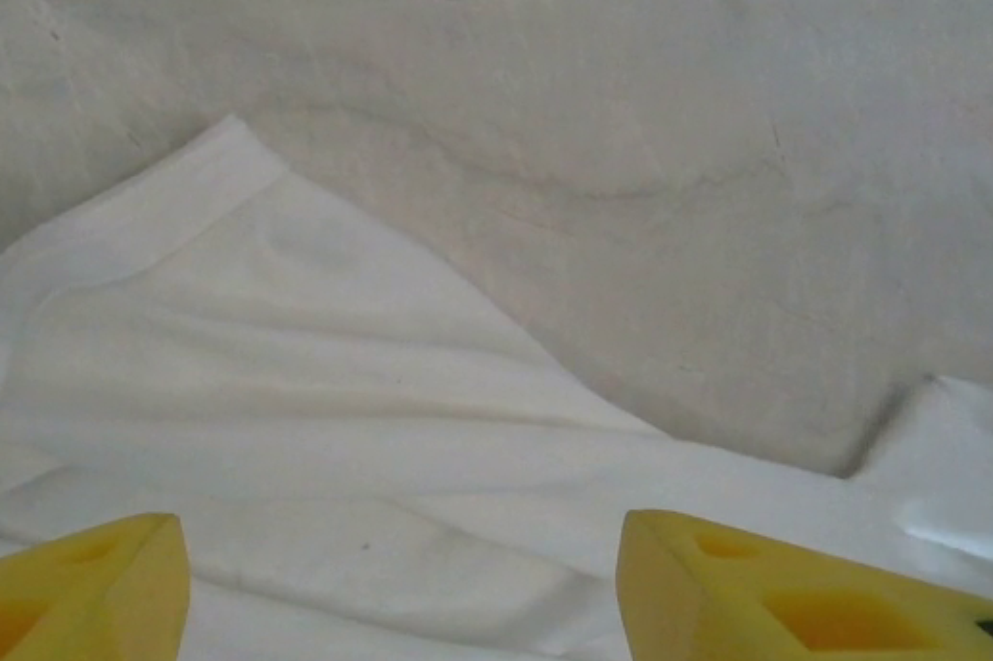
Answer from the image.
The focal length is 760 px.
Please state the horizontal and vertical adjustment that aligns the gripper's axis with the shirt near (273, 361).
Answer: Move 3.7 centimeters left and 5.2 centimeters down.
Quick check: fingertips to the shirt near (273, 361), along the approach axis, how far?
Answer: That'd be 12.2 centimeters.
